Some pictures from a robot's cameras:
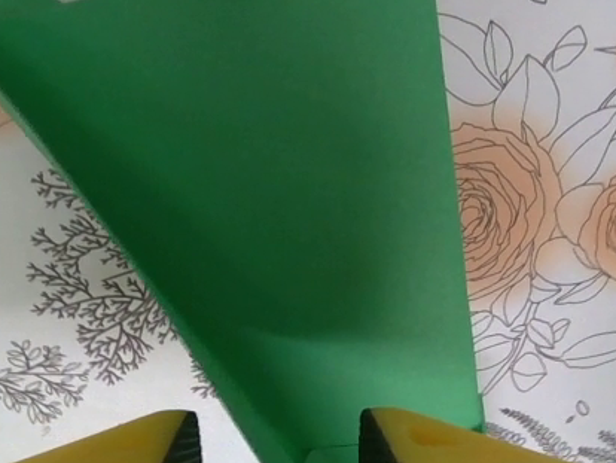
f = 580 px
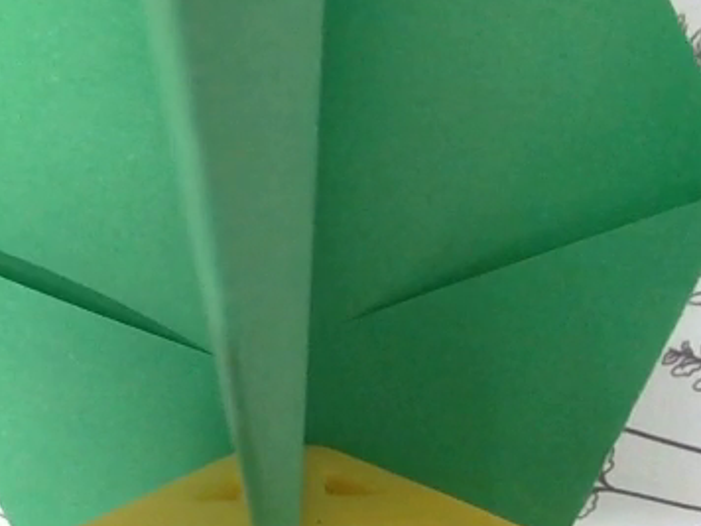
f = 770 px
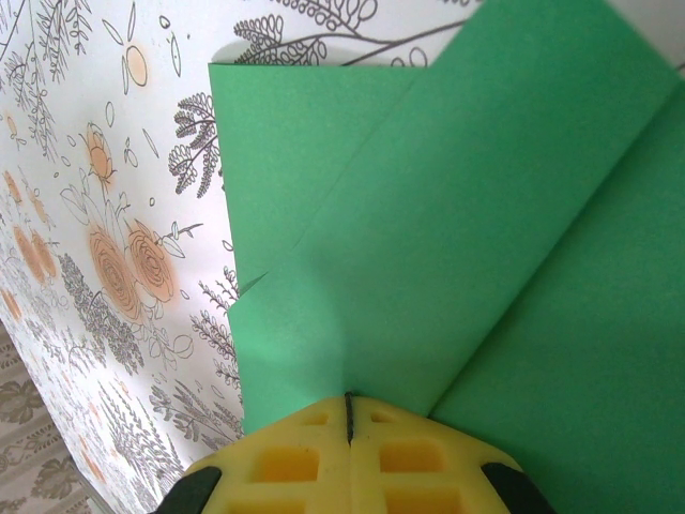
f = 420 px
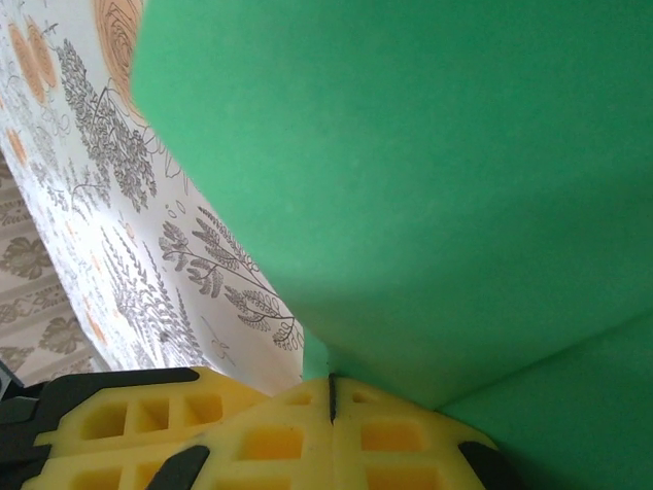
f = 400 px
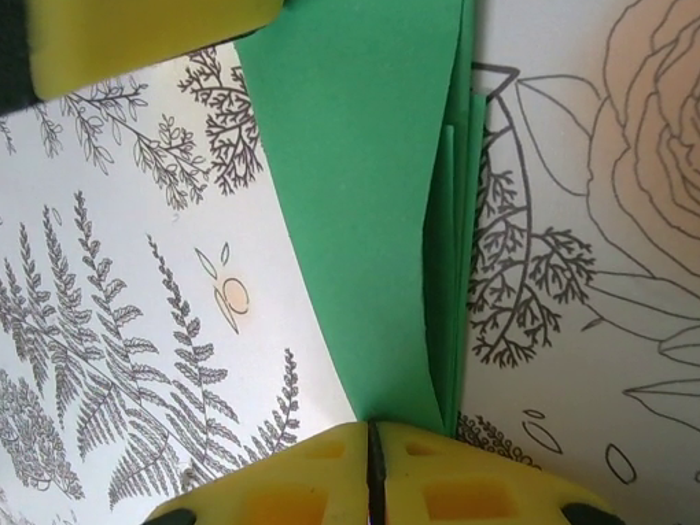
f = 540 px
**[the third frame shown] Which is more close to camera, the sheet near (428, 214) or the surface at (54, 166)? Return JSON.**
{"answer": "sheet near (428, 214)"}

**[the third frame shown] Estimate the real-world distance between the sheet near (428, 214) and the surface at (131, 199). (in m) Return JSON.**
{"answer_m": 0.107}

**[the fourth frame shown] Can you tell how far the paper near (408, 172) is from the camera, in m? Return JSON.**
{"answer_m": 0.056}

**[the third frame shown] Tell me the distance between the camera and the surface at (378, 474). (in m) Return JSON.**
{"answer_m": 0.060}

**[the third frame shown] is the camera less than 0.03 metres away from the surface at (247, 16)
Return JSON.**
{"answer": false}

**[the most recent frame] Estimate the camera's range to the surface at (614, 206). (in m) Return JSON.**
{"answer_m": 0.061}

